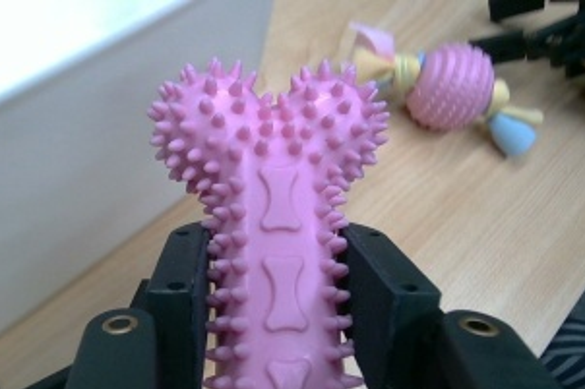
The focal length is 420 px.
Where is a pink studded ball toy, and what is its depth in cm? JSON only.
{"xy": [444, 82], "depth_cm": 27.8}
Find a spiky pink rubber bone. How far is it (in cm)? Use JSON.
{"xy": [268, 157], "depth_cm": 9.3}
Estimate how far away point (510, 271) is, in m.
0.273
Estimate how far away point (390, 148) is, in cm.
30.8
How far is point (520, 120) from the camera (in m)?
0.298
